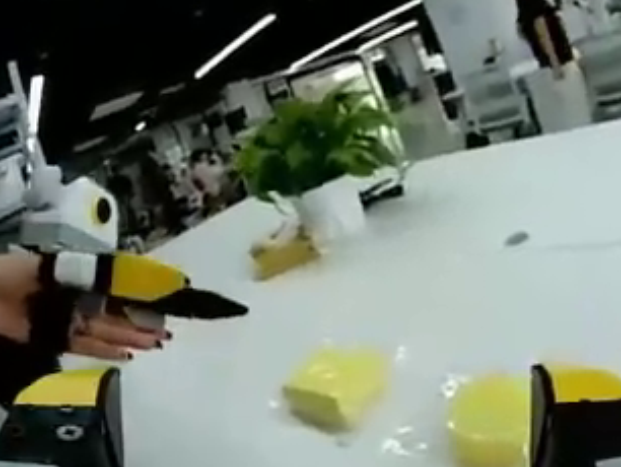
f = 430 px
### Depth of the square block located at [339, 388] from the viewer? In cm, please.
38.1 centimetres

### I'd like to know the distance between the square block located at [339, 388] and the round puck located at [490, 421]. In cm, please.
15.3 centimetres

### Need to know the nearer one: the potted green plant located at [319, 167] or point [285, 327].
Point [285, 327]

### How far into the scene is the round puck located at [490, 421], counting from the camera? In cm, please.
26.5 centimetres

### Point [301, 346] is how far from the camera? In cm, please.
56.8 centimetres

